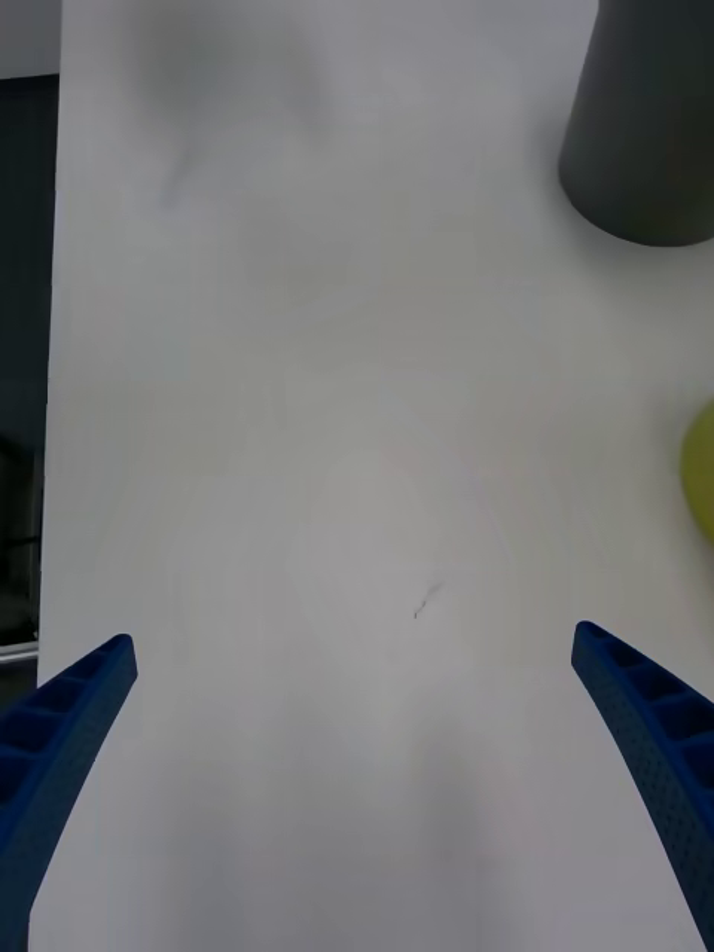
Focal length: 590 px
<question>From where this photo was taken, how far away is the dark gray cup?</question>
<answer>Roughly 41.1cm</answer>
